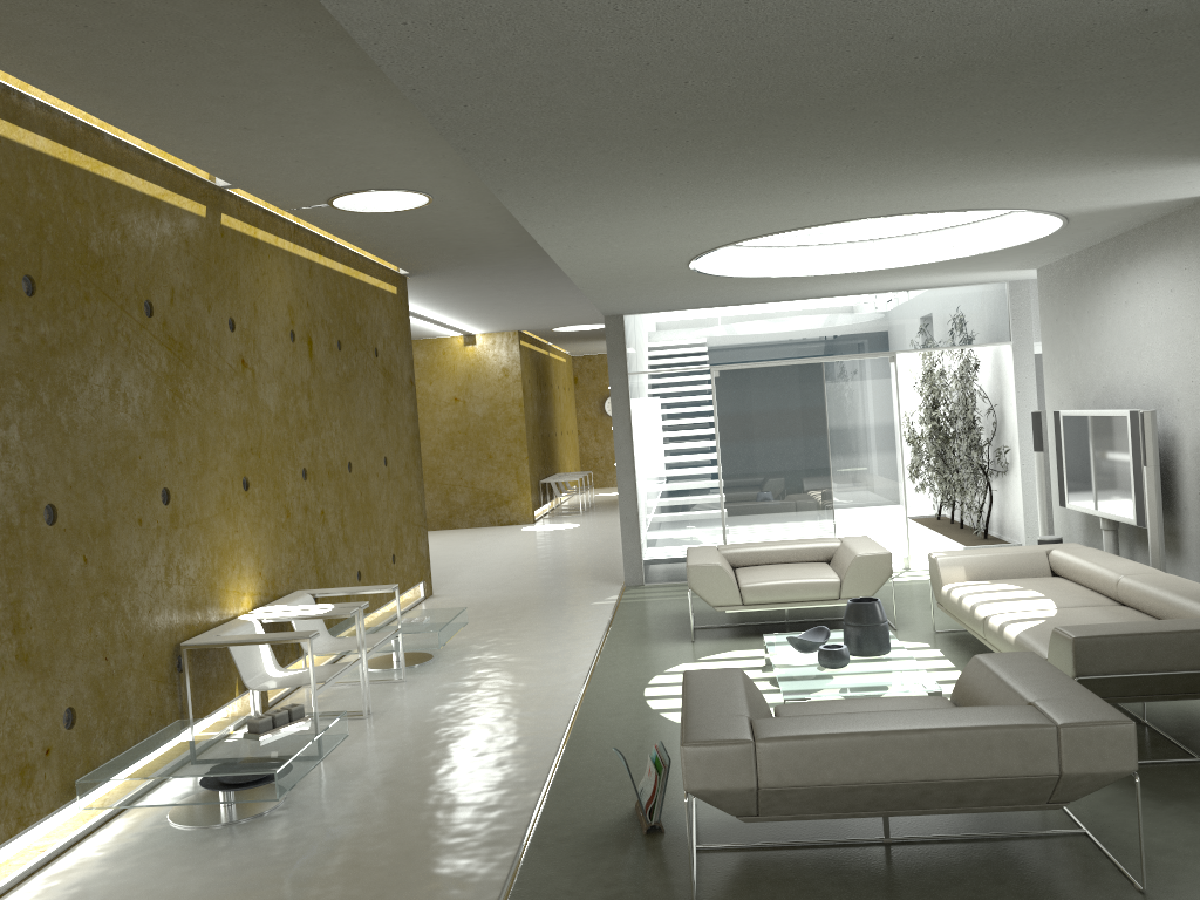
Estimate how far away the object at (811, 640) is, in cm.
619.4
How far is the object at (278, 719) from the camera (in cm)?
504.2
